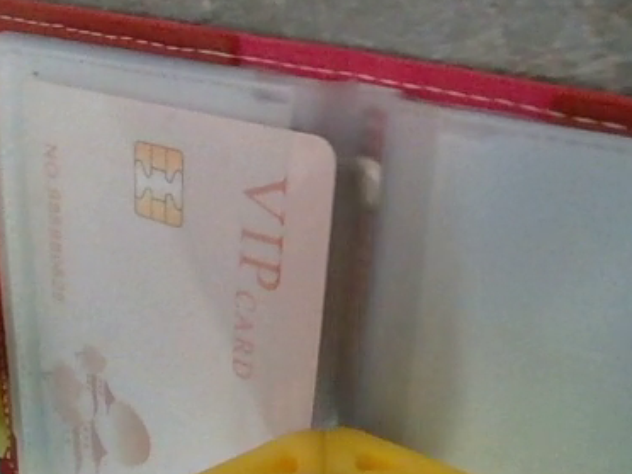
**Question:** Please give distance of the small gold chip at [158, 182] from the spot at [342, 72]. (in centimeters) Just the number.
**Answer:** 3.4

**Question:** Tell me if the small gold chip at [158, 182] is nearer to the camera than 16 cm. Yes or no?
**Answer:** Yes.

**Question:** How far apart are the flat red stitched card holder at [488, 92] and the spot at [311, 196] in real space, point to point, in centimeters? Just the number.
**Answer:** 2.6

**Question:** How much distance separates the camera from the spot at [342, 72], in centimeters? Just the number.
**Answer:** 8.6

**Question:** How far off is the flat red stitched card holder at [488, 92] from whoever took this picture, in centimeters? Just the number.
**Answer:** 7.7

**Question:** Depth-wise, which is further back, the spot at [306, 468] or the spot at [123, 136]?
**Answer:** spot at [123, 136]

